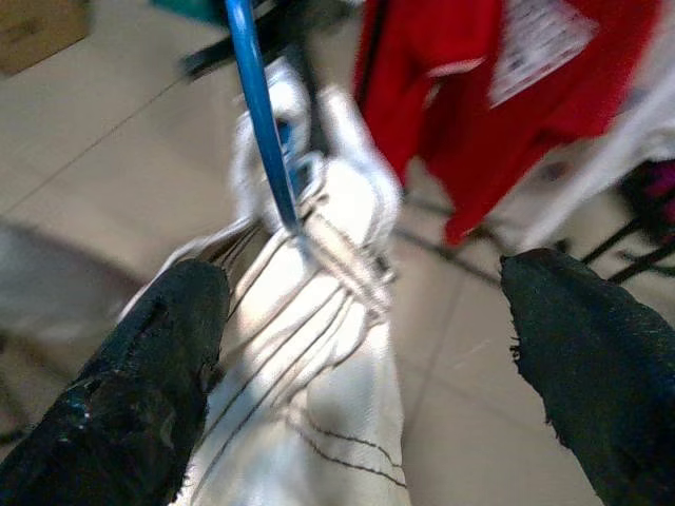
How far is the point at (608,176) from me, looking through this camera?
~75.6 cm
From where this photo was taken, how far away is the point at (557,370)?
~8.0 cm
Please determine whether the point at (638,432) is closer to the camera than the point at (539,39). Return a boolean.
true
